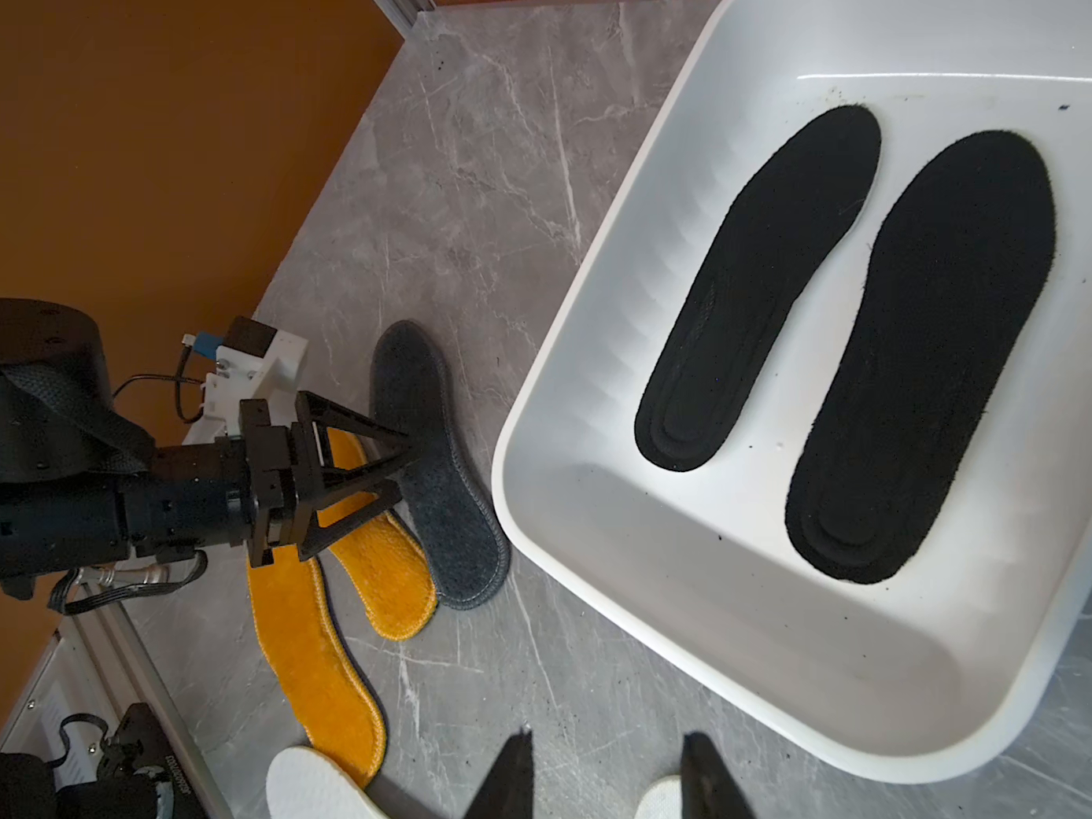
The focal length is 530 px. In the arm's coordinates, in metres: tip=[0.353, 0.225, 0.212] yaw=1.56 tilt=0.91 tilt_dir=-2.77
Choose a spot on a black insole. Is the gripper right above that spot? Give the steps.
Black insole: pixel (798, 204)
Going straight down, the gripper lands at: (750, 719)
Offset right in the image ≈ 0.040 m
Offset up in the image ≈ 0.264 m
Image right, in the arm's axes = (cos(yaw), sin(yaw)) = (cos(1.56), sin(1.56)) = (0.011, 1.000)
Image up, in the arm's axes = (-sin(yaw), cos(yaw)) = (-1.000, 0.011)
Move = offset right × image right + offset up × image up = 0.040 × (0.011, 1.000) + 0.264 × (-1.000, 0.011) = (-0.264, 0.043) m
Target = tip + move = (0.353, 0.225) + (-0.264, 0.043) = (0.089, 0.268) m
Distance to move = √((-0.264)² + 0.043²) = 0.267 m
Lined up (within 0.02 m)? 0.267 ≥ 0.02, so no
